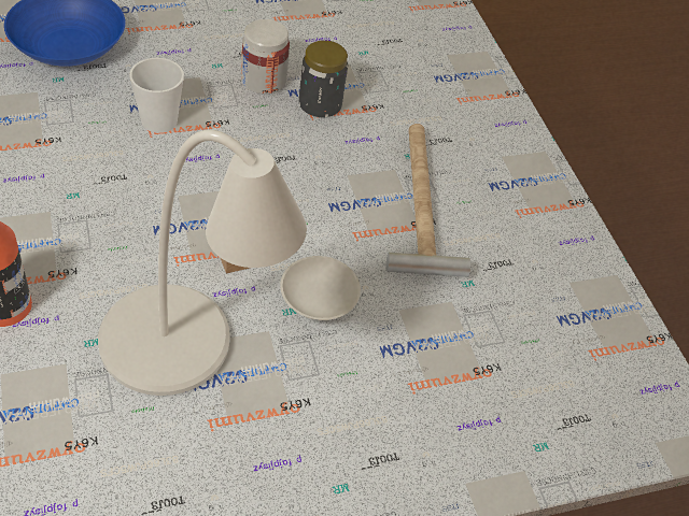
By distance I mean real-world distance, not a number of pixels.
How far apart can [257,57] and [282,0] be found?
0.27m

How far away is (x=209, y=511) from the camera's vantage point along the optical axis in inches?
38.21

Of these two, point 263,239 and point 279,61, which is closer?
point 263,239

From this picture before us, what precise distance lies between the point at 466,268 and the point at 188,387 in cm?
40.3

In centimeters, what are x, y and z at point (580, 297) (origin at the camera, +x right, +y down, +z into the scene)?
(32.0, 5.3, 122.4)

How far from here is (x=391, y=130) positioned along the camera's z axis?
4.568 feet

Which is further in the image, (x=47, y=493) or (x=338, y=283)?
(x=338, y=283)

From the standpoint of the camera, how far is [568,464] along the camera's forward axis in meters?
1.06

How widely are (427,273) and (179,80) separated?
0.46 metres

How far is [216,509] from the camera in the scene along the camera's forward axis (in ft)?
3.19

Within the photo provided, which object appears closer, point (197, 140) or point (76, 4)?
point (197, 140)

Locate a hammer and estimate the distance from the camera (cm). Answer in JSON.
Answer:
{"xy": [424, 221], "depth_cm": 124.4}

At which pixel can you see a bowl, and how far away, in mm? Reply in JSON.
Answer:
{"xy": [65, 29], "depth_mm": 1449}

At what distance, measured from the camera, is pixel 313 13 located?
1.56 meters

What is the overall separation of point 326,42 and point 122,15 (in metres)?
0.34

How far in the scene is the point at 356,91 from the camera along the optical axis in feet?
4.73

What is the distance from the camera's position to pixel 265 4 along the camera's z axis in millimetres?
1560

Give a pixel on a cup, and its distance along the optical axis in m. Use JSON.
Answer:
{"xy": [160, 103], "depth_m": 1.276}

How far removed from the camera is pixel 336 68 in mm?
1319

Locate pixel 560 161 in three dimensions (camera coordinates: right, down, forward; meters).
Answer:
(0.332, -0.148, 1.392)
